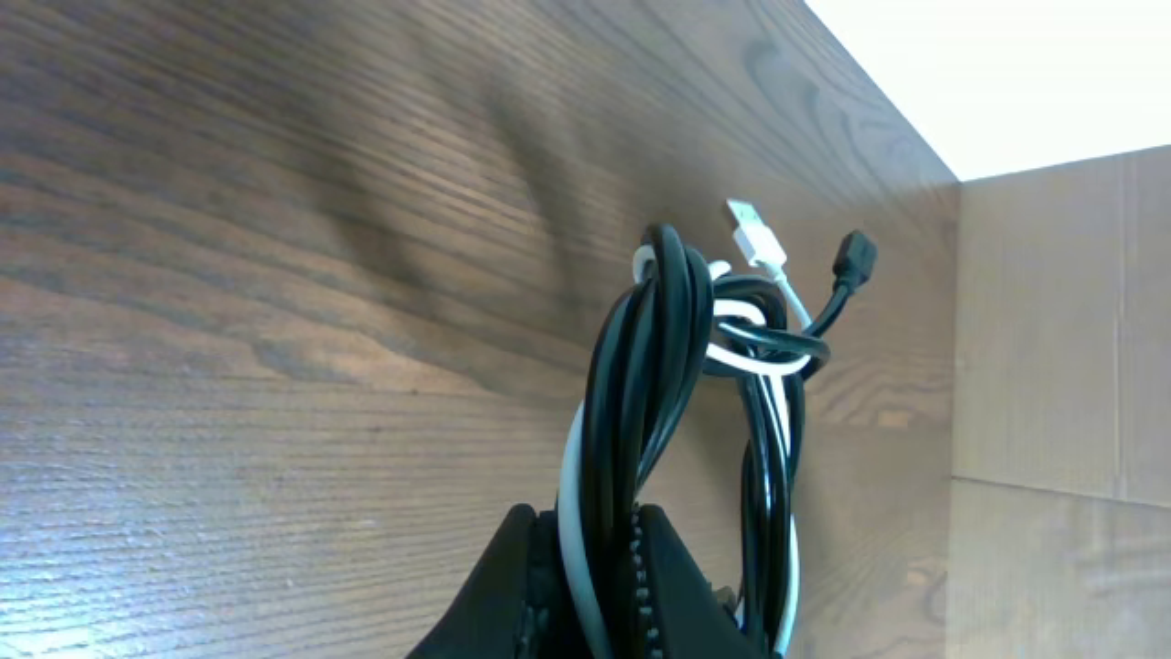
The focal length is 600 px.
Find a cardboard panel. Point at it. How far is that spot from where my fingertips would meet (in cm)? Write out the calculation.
Where the fingertips would meet: at (583, 540), depth ≈ 9.5 cm
Cardboard panel: at (1060, 367), depth ≈ 73.2 cm
Forward = object depth − fingertip depth = 73.2 − 9.5 = 63.7 cm
Right of the fingertips ≈ 58.7 cm
Down from the fingertips ≈ 1.2 cm
Distance = √(forward² + right² + down²) = √(63.7² + 58.7² + 1.2²) = 86.6 cm
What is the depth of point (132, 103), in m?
0.181
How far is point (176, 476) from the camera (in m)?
0.189
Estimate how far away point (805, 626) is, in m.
0.496
